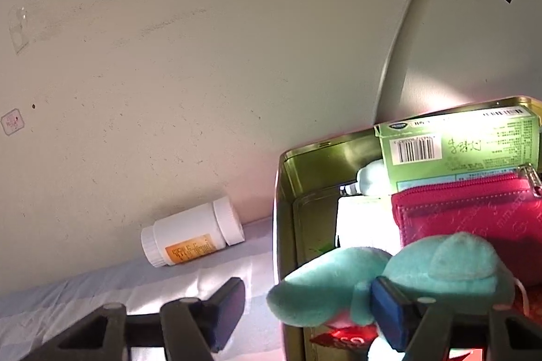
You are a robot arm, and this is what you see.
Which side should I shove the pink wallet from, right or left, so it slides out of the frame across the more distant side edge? right
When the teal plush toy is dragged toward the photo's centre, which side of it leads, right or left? left
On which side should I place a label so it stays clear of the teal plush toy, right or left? left
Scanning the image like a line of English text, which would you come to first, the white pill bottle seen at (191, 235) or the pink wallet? the white pill bottle
